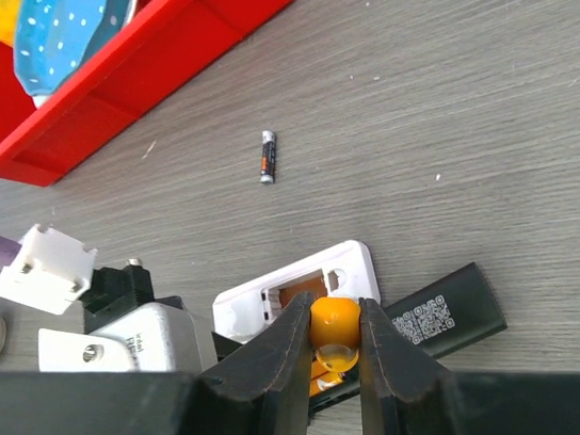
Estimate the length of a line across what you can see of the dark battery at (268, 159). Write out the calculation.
True size: about 4.2 cm
Opposite edges: (267, 184), (270, 131)
Size in the image = sqrt((270 - 267)^2 + (184 - 131)^2) = 53 px
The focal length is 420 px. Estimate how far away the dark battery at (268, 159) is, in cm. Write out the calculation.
Distance = focal length * true size / size in the image = 420 * 4.2 / 53 = 33.3 cm
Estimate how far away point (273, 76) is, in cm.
34.4
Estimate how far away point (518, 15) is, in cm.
24.6
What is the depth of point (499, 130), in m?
0.240
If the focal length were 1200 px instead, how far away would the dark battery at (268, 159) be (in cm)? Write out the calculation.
Distance = focal length * true size / size in the image = 1200 * 4.2 / 53 = 95.1 cm
